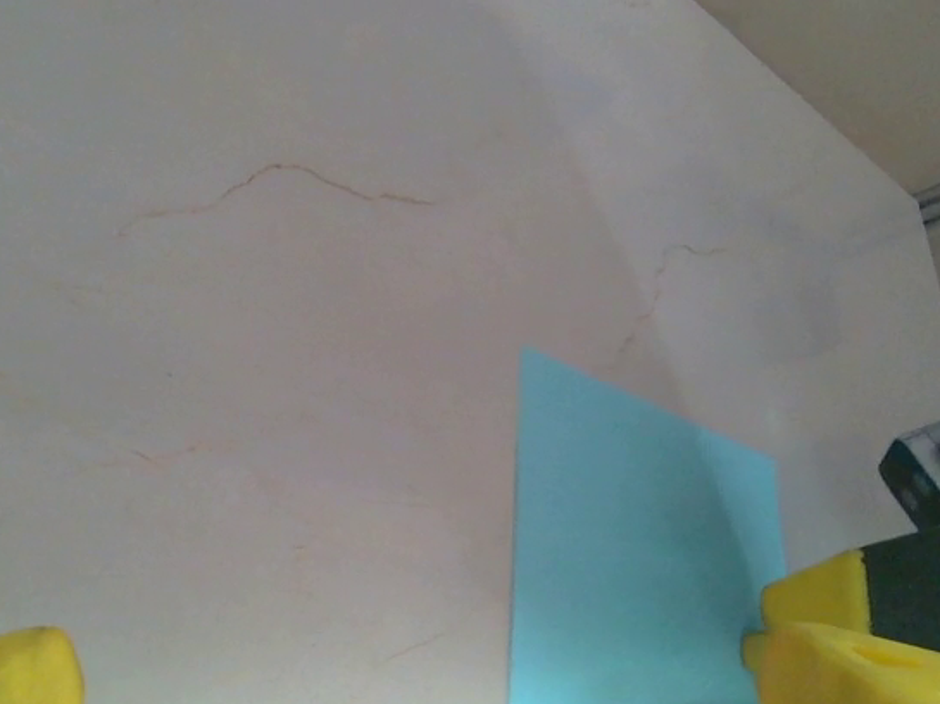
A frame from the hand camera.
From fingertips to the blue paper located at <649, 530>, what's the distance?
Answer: About 233 mm from the blue paper.
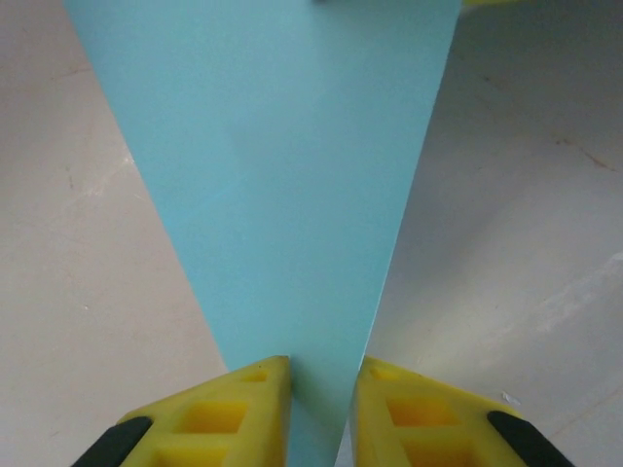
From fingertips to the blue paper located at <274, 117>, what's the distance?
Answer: About 71 mm from the blue paper.
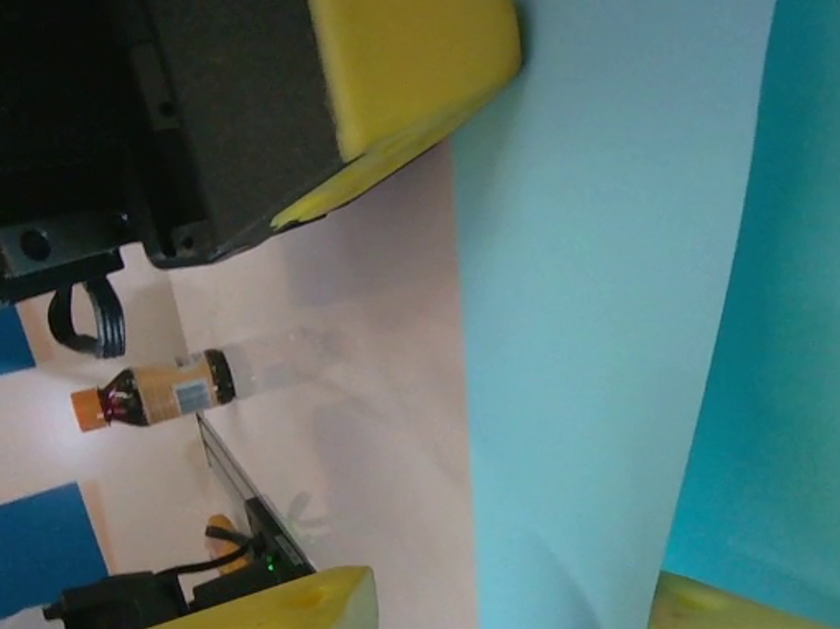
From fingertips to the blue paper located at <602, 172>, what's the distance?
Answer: About 75 mm from the blue paper located at <602, 172>.
